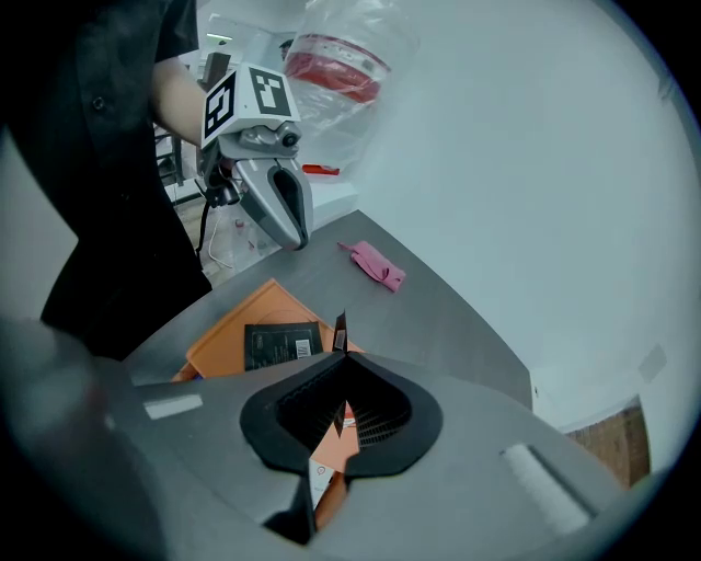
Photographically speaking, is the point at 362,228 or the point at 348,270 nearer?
the point at 348,270

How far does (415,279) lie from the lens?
0.493 m

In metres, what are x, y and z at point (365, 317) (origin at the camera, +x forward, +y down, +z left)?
(0.335, 0.089, -0.028)

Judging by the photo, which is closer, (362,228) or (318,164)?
(318,164)

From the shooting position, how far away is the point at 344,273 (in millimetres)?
383

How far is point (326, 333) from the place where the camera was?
0.675 ft

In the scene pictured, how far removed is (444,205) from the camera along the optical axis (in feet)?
1.515

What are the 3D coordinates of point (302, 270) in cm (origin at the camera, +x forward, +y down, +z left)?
(33.9, -0.9, 10.2)

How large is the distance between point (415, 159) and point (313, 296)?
496mm

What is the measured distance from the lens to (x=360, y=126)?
28.3 centimetres

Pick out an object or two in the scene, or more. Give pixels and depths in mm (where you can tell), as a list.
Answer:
- thin small packet (338, 328)
- pink cloth (377, 265): 415 mm
- orange tray (230, 335): 154 mm
- worktop (438, 318): 434 mm
- dark packet (274, 345): 170 mm

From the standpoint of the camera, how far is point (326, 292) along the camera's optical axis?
13.10 inches

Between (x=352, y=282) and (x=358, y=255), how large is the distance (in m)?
0.074

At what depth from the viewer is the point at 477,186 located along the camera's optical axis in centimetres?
38.1

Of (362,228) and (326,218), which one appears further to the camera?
(362,228)

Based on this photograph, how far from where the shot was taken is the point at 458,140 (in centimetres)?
34.1

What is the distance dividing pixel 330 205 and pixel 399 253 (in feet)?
0.909

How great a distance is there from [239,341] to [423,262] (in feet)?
1.924
